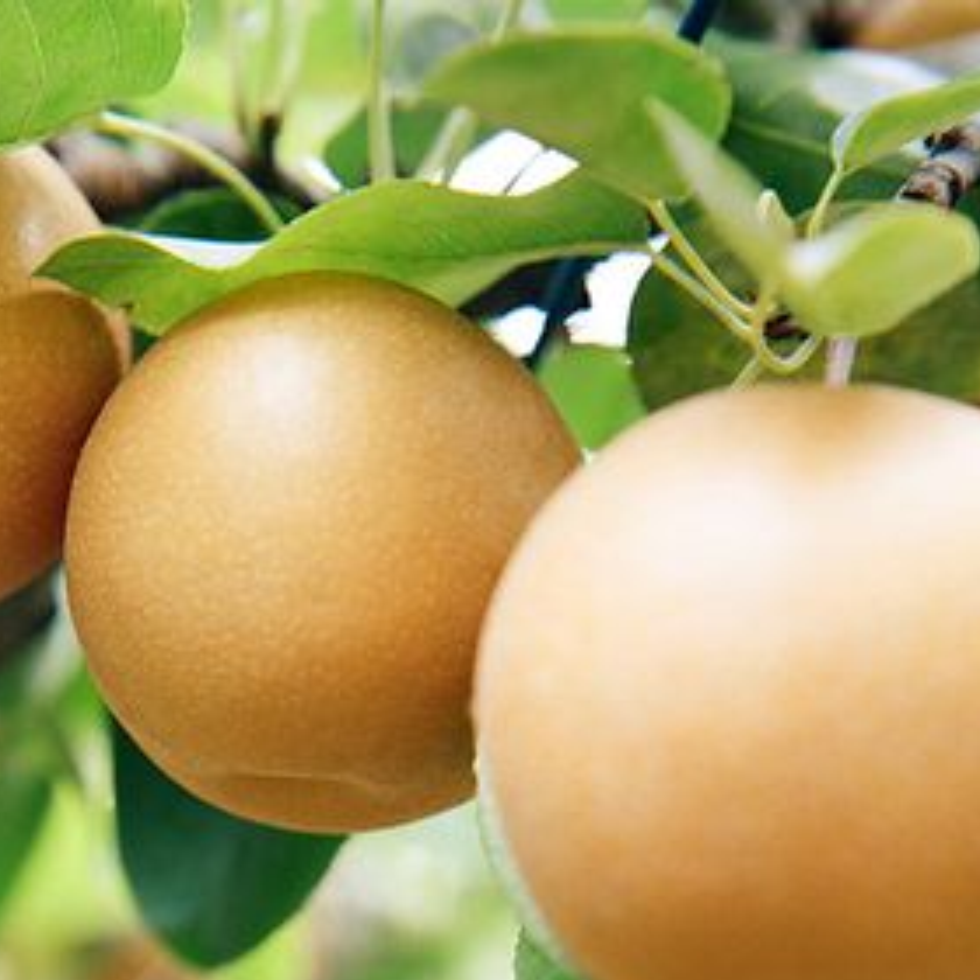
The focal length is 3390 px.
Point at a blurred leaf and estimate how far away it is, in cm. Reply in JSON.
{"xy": [362, 246], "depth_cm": 54.7}
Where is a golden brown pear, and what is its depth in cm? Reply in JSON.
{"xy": [306, 547], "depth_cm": 52.1}
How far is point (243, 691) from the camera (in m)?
0.527
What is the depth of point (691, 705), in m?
0.458
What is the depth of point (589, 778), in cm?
46.6
